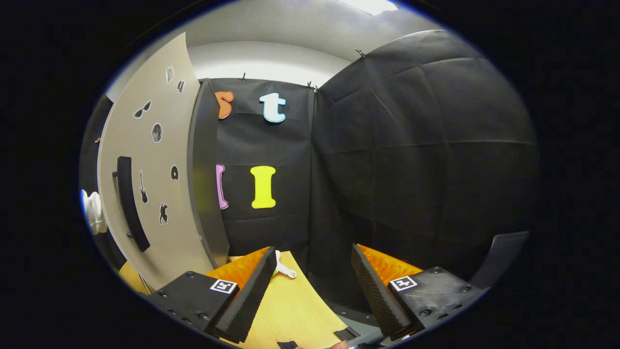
(1) How far away does point (302, 111) sit from the point where this was shot? Don't use digits.
Solution: One hundred six centimetres
(2) Quick one: point (275, 188) or point (193, 139), which is farther out from the camera?
Solution: Point (275, 188)
(3) Which is nearer in depth, point (217, 265) or point (360, 89)?
Solution: Point (217, 265)
